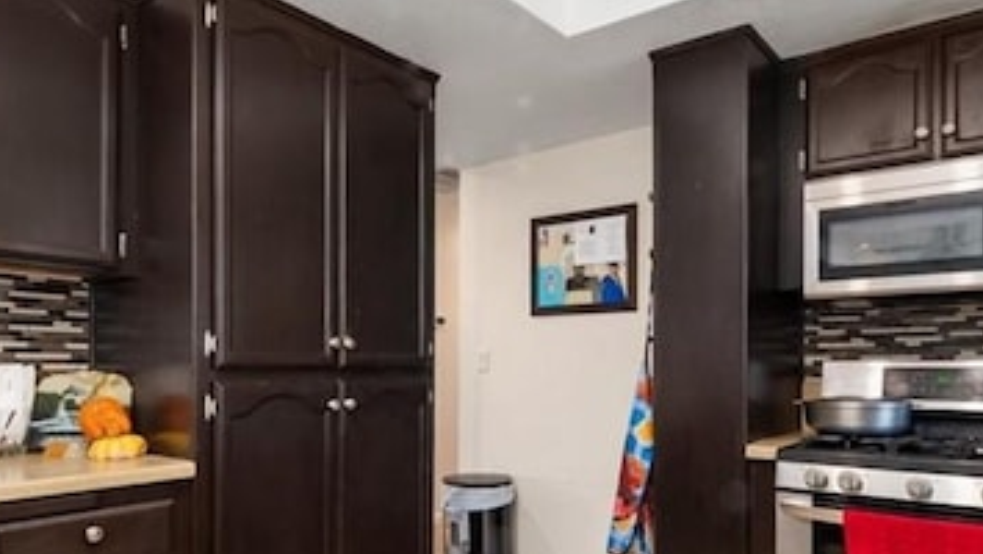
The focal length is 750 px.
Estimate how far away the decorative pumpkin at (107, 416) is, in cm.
205.9
